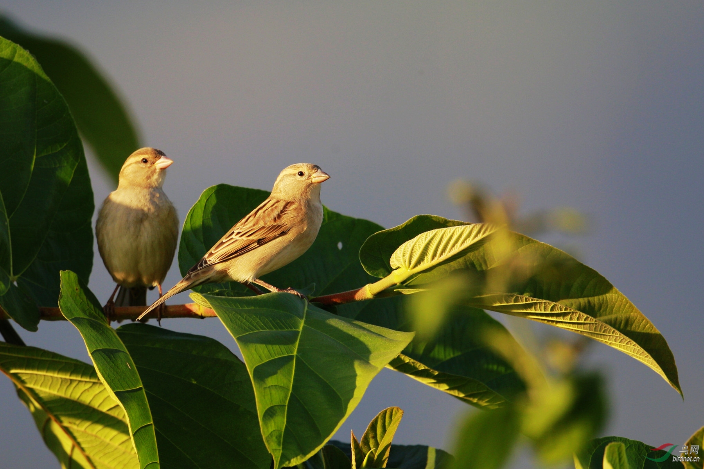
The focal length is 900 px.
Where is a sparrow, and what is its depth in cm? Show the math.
Position in the image: (264, 235)
Opposite edges: (137, 319), (329, 177)
Span in the image = sqrt((329 - 137)**2 + (319 - 177)**2) = 239 px
Actual span ~ 15.7 cm
Depth = focal length * actual span / span in the image = 900 * 15.7 / 239 = 59.1 cm
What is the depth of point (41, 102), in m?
0.532
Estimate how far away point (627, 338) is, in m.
0.423
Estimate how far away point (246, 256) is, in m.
0.578
